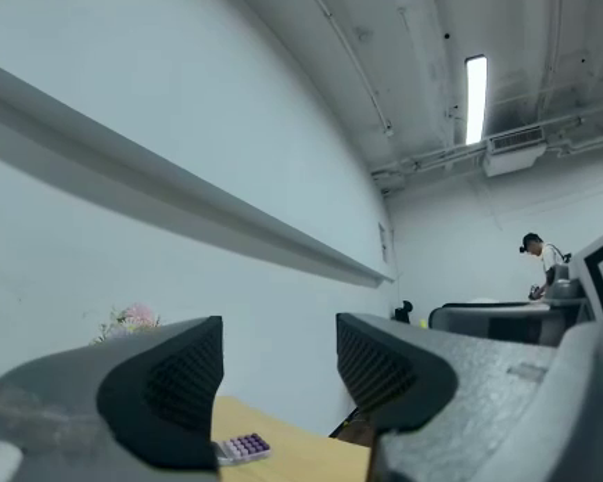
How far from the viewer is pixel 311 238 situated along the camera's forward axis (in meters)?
1.16

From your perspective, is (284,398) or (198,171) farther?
(284,398)

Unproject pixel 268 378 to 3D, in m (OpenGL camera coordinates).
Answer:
(-0.142, -0.662, -0.923)

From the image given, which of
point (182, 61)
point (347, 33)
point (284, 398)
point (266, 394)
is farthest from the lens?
point (347, 33)

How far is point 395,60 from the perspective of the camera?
1.55 m

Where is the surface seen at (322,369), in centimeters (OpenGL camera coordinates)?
(15.2, -86.9, -134.8)

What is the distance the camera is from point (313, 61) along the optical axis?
4.789ft

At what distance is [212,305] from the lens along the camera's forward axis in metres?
0.74

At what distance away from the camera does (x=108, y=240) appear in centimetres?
45.2

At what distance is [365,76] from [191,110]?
1.65 metres

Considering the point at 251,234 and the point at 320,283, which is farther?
the point at 320,283

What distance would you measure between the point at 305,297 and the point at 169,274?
848 millimetres

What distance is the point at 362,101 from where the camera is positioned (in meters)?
1.89

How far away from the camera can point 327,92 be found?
70.09 inches

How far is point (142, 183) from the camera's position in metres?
0.54

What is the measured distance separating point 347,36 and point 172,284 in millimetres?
2289

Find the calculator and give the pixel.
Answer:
[243,448]

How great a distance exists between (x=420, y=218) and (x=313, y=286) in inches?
110.59
